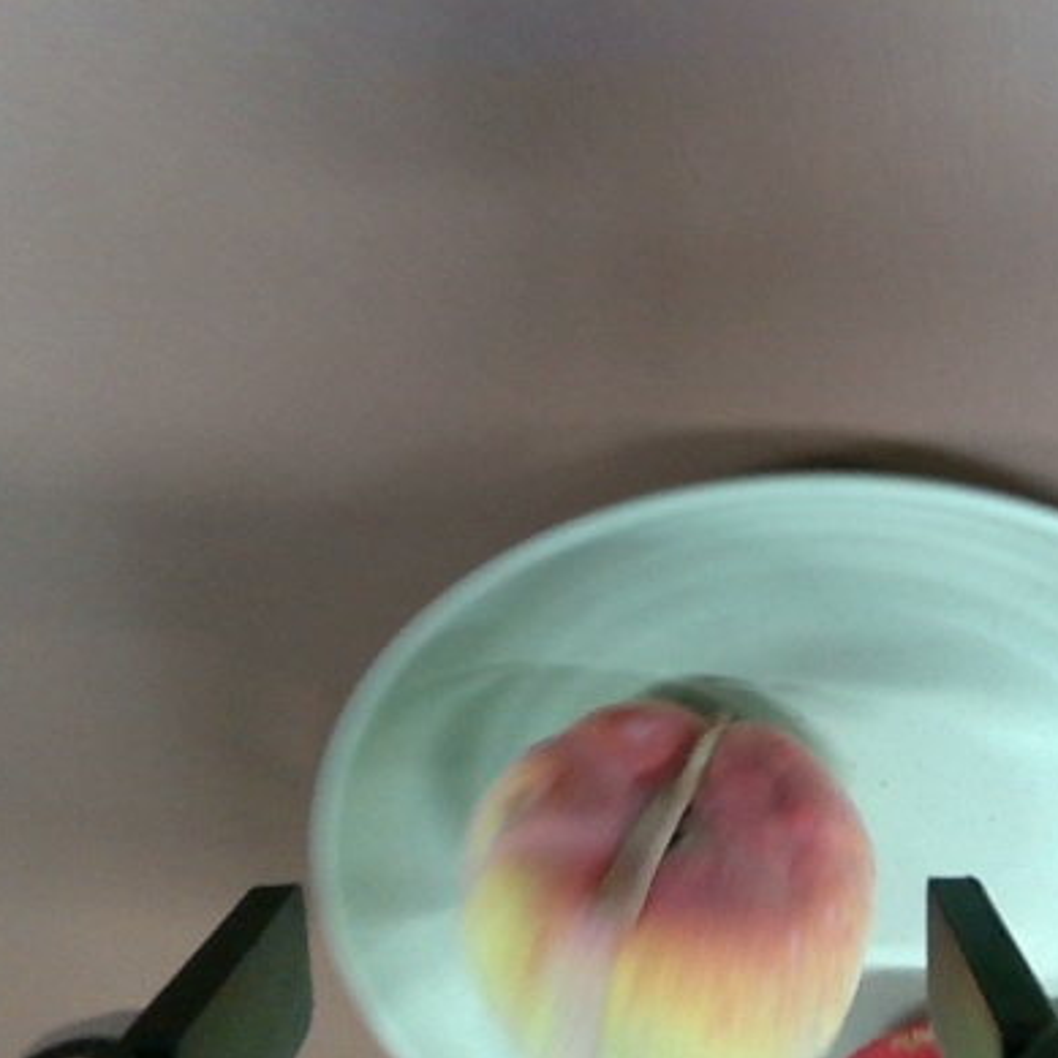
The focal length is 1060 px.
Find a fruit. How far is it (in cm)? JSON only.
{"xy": [667, 863], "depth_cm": 18.2}
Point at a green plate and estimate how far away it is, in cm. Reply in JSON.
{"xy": [1048, 713], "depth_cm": 21.6}
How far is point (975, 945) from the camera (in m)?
0.129
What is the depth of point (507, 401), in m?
0.208
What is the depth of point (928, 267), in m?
0.187
